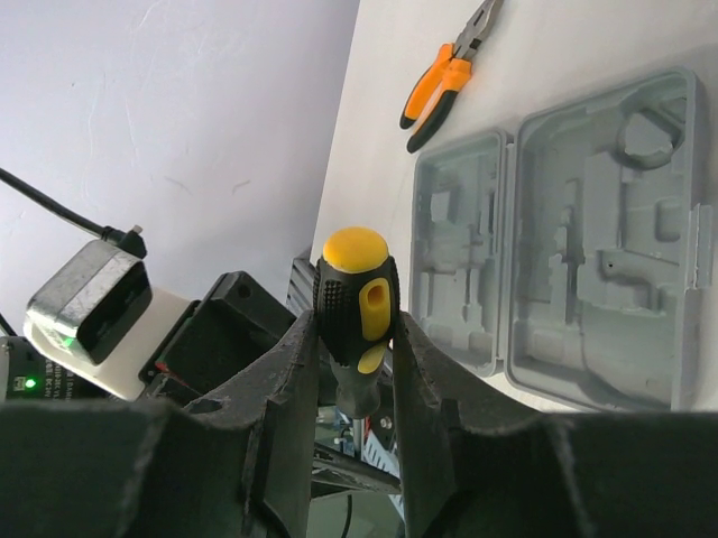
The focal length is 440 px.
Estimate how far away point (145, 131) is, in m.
0.621
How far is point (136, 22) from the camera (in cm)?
56.8
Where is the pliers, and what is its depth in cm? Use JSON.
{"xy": [450, 73], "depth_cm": 40.5}
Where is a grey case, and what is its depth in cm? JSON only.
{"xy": [562, 257], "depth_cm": 29.7}
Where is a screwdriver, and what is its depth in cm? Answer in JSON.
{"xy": [357, 277], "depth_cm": 12.6}
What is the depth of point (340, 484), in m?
0.214
